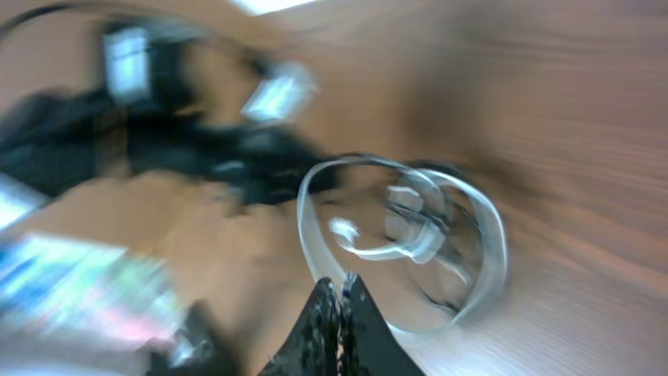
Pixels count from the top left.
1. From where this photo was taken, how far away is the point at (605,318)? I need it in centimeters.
26.1 centimetres
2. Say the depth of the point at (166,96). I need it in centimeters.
26.5 centimetres
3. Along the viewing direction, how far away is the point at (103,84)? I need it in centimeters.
25.1 centimetres
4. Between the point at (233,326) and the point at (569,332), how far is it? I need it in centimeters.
53.9 centimetres
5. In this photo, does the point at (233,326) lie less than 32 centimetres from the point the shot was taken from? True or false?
false
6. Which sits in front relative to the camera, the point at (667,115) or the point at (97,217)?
the point at (667,115)
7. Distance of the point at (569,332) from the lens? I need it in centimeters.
27.5 centimetres
